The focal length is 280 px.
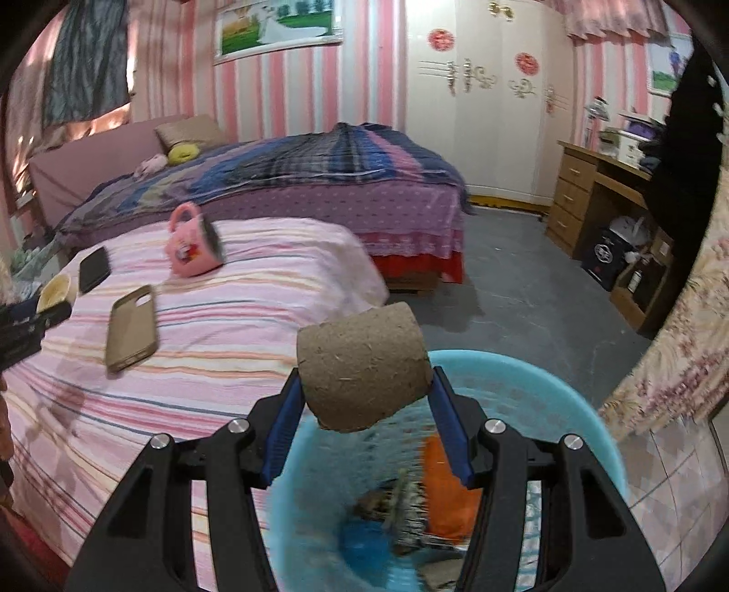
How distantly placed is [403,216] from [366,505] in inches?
31.15

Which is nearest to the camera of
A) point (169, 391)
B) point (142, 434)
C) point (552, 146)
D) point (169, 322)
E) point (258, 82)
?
point (142, 434)

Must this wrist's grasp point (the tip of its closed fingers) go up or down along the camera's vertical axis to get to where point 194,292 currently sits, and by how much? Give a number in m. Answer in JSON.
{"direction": "up", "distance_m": 0.045}

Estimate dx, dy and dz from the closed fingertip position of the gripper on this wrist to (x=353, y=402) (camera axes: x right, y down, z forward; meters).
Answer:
(-0.006, 0.003, -0.027)

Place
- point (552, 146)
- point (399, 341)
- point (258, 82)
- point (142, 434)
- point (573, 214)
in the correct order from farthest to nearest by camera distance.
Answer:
point (258, 82) → point (552, 146) → point (573, 214) → point (142, 434) → point (399, 341)

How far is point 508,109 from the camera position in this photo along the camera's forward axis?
1.674 m

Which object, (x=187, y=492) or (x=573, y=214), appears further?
(x=573, y=214)

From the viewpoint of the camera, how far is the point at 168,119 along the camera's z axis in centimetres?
183.3

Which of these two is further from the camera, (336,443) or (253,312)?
(253,312)

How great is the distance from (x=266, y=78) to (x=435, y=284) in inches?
102.67

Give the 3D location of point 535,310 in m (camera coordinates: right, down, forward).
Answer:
(0.739, 0.051, 1.057)

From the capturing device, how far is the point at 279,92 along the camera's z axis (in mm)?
2100

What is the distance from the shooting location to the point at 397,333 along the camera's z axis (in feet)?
0.360

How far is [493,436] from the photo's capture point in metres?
0.066

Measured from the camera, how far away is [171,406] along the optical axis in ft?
0.586

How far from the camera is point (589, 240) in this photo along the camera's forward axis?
4.402 feet

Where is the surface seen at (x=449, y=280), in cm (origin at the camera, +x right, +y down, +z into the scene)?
(30.6, -6.7, 98.0)

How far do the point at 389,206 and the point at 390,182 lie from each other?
7.8 centimetres

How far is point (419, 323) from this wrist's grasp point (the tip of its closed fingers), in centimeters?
89.2

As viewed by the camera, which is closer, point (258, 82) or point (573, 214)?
point (573, 214)

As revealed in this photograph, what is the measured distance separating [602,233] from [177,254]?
192.9cm

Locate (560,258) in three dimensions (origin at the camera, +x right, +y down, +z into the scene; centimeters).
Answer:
(124.9, -26.0, 147.0)

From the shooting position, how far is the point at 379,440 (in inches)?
9.68

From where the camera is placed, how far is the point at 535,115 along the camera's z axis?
166.1cm

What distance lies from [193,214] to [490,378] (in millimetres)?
409

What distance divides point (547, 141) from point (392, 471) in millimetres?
2673

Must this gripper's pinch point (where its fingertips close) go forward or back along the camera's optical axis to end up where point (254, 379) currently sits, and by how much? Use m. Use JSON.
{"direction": "forward", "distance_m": 0.081}
